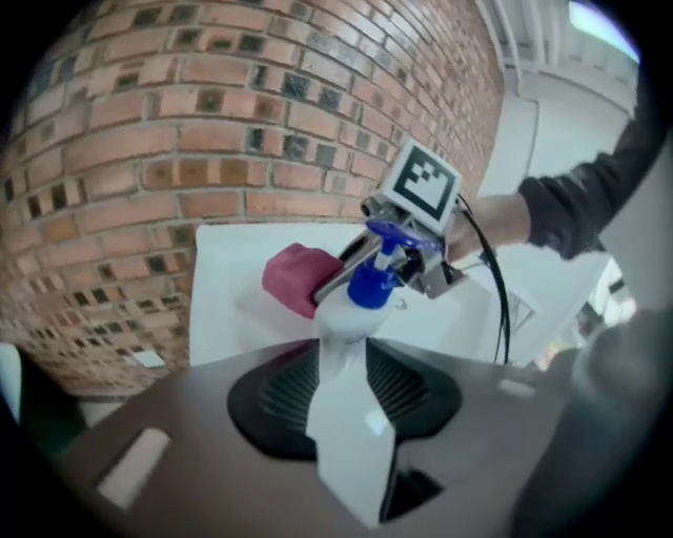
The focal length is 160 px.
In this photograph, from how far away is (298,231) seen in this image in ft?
1.223

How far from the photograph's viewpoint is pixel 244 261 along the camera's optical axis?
0.932 feet

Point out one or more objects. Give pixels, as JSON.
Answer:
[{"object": "dispenser", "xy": [351, 410]}]

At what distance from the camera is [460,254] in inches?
6.12

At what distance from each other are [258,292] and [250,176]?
0.220 meters

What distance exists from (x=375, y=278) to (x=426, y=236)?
0.235ft

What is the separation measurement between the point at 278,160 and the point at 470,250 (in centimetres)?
35.1

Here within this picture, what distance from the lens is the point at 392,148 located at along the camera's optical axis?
40.1 centimetres

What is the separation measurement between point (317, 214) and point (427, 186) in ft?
1.032

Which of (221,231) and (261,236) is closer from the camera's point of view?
(221,231)

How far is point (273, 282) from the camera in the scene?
0.167 m

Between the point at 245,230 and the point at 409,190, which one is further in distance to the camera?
the point at 245,230

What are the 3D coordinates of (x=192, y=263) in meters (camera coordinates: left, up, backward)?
(0.315, 0.003, -0.276)

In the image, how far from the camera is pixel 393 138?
15.00 inches

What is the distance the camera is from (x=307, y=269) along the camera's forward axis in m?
0.166

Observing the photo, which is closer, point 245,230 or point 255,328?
point 255,328

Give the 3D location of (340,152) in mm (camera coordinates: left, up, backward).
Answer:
(-7, 265, -332)

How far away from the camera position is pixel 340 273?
15.5cm
